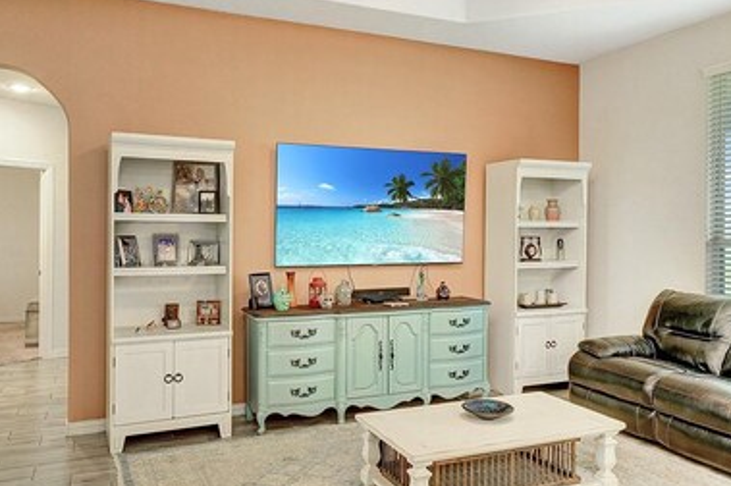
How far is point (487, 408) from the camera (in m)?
3.229
